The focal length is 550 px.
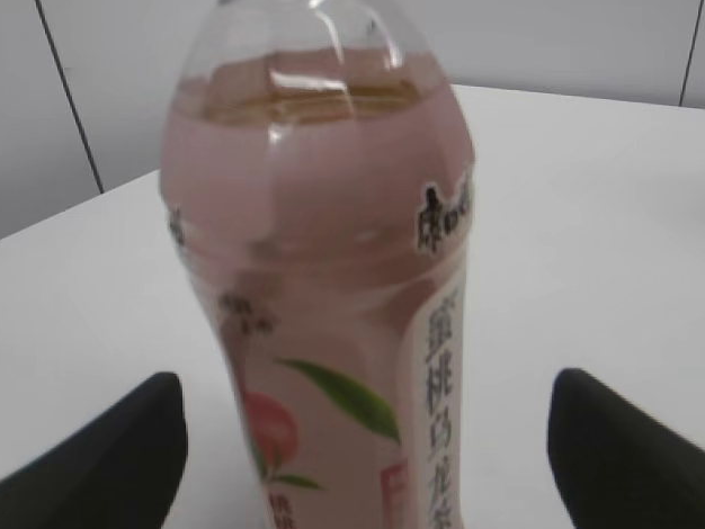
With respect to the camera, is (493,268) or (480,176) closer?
(493,268)

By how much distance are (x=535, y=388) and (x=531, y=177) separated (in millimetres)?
227

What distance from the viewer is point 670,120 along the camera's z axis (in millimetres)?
517

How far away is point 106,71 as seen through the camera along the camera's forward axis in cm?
51.3

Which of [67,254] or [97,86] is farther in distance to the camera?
[97,86]

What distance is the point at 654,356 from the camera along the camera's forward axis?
26.0cm

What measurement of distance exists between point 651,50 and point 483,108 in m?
0.180

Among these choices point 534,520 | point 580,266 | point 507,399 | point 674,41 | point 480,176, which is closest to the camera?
point 534,520

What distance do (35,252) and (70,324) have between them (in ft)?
0.334

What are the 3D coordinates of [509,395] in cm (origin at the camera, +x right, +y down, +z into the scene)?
(6.9, 5.7, 24.6)

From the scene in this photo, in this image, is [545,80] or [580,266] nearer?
[580,266]

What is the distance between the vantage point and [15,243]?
390 mm

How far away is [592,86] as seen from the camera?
621mm

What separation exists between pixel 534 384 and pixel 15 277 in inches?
12.32

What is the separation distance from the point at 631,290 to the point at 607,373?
70 mm

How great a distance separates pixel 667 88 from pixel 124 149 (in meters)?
0.562

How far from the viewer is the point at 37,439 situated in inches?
9.40

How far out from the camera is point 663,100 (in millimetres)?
589

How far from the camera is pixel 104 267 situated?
0.356 meters

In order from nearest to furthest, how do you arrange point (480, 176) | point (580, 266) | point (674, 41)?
point (580, 266), point (480, 176), point (674, 41)

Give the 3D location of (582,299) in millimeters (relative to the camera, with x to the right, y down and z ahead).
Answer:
(123, 19, 299)

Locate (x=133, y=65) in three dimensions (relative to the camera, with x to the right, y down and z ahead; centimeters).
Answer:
(-21.1, -19.1, 53.2)

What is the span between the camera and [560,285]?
12.26 inches
